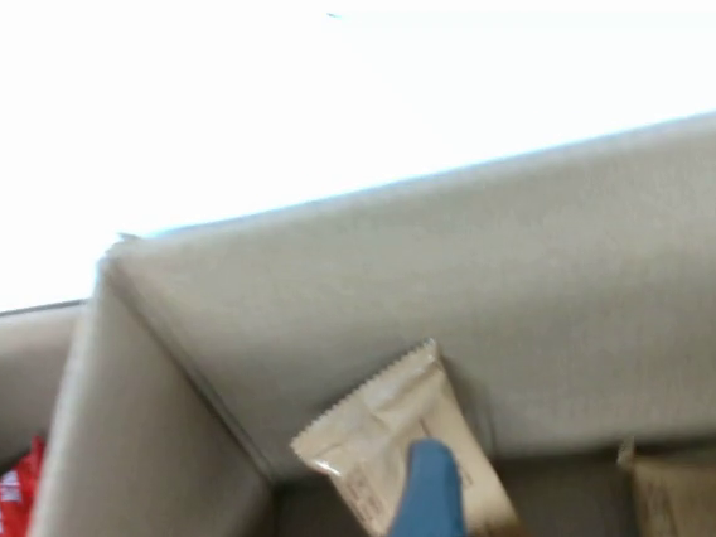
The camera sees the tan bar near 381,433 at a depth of 0.30 metres.
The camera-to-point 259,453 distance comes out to 0.35 metres.
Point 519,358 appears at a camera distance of 0.31 metres.
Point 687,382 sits 0.32 metres from the camera.
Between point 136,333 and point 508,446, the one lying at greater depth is point 508,446.
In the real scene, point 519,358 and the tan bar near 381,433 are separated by 0.06 metres, point to point.
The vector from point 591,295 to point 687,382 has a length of 0.08 metres.
